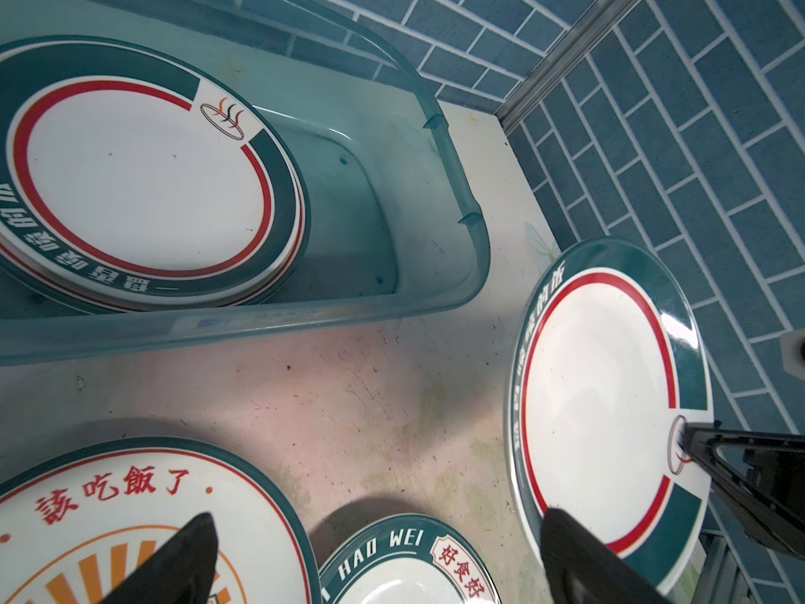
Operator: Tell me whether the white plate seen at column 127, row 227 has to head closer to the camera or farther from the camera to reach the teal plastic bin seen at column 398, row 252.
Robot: farther
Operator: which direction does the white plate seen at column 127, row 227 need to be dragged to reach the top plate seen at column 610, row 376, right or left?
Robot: right
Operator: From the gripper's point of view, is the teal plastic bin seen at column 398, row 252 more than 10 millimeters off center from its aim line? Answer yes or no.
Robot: Yes
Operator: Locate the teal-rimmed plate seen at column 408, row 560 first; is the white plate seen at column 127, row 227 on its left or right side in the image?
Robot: left
